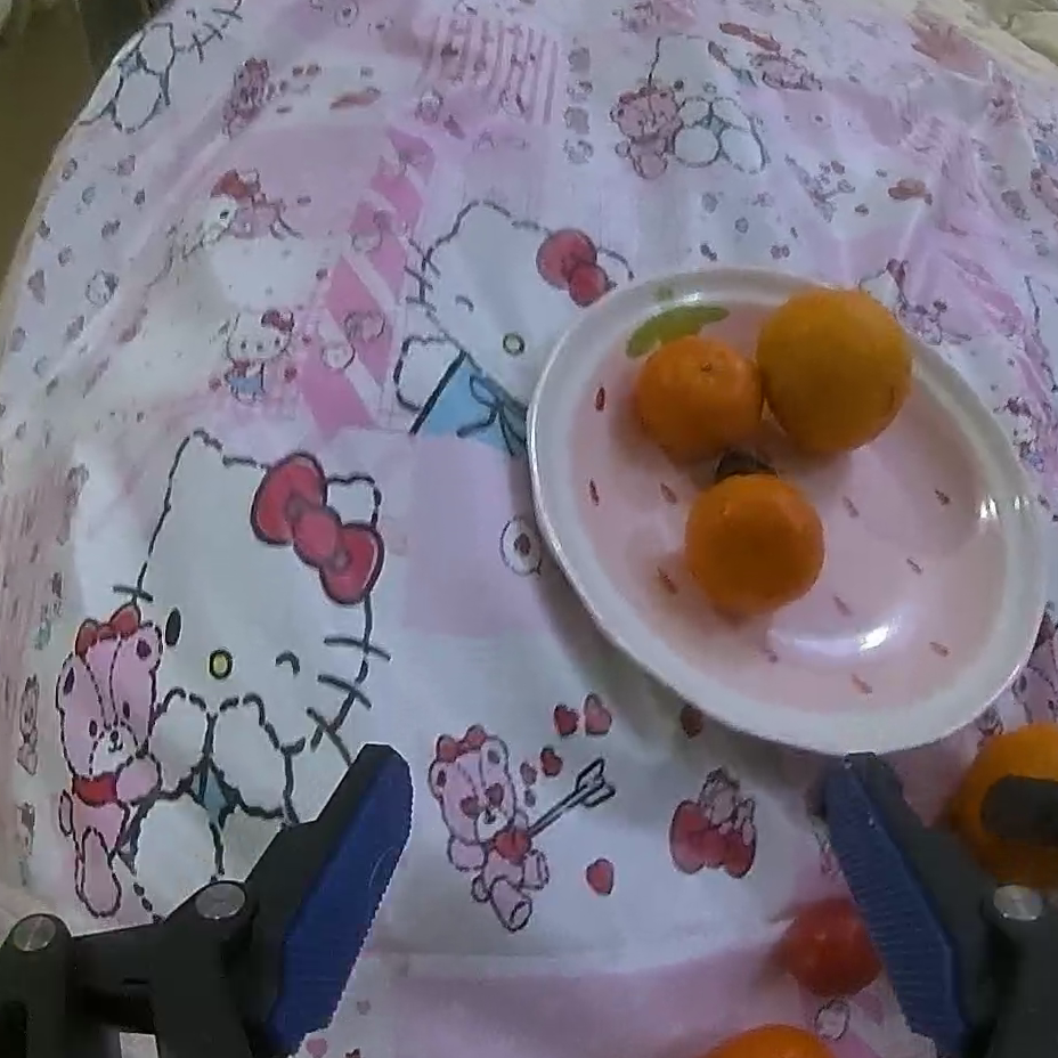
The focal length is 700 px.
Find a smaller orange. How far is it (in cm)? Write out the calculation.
Pixel: (698, 395)
Endpoints: (636, 415), (759, 378)
Size in the image = √((759 - 636)² + (415 - 378)²) = 128 px
Actual size ≈ 4.5 cm
Depth = focal length · actual size / size in the image = 700 · 4.5 / 128 = 24.6 cm
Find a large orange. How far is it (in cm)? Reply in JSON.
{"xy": [1046, 750], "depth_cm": 18.7}
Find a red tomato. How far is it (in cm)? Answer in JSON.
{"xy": [830, 955], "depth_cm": 17.3}
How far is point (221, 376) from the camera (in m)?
0.188
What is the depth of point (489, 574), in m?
0.198
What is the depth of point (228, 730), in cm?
15.6
